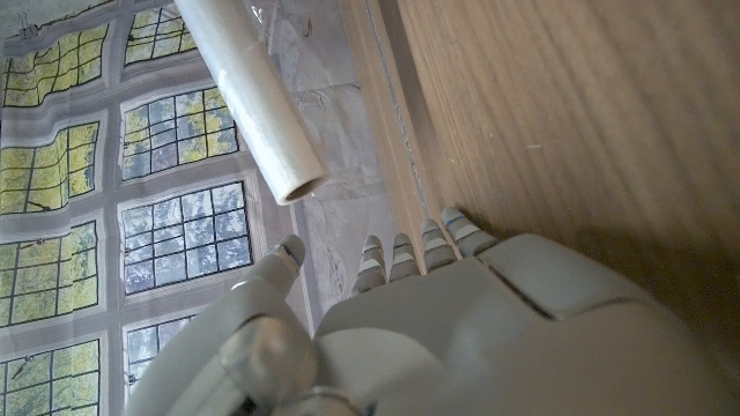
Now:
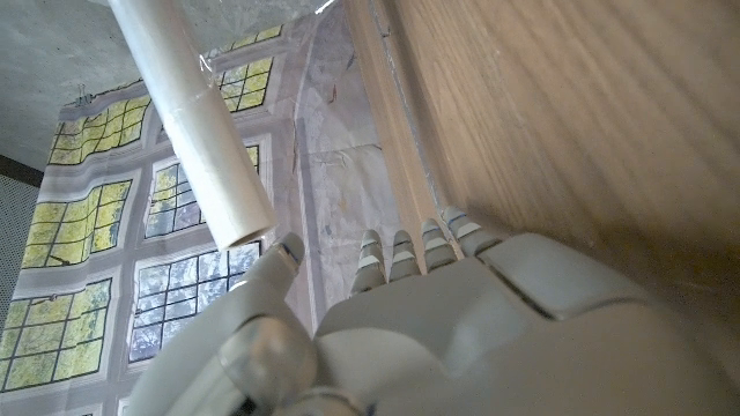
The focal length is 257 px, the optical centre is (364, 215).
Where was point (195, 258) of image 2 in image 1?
[178, 198]
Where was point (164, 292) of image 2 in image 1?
[150, 232]
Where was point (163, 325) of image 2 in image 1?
[154, 261]
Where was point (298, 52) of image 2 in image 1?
out of view
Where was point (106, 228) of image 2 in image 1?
[81, 172]
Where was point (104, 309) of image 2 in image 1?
[93, 249]
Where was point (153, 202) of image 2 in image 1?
[125, 144]
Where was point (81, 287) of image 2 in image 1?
[67, 230]
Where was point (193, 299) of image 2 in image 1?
[181, 237]
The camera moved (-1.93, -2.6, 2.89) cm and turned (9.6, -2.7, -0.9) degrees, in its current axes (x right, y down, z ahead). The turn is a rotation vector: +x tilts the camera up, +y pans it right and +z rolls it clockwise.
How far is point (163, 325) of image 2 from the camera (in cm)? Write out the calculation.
Match in image 1: (154, 261)
Lens distortion: small, but non-square pixels can throw off triangulation
Estimated depth ≈ 49.4 cm
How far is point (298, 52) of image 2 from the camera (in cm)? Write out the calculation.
Match in image 1: out of view, so can't triangulate
Estimated depth ≈ 72.3 cm
